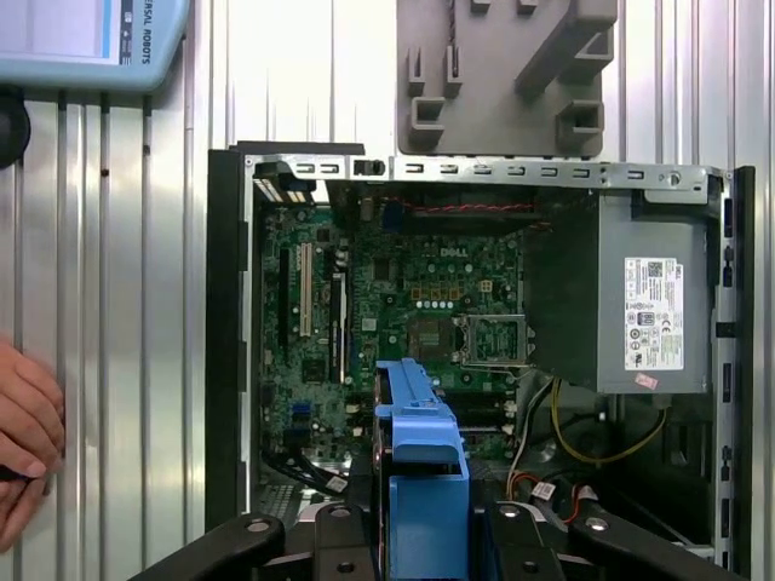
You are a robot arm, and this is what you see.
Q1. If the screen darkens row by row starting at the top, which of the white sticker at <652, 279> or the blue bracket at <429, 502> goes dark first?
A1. The white sticker

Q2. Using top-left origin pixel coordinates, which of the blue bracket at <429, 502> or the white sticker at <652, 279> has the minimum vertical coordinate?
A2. The white sticker

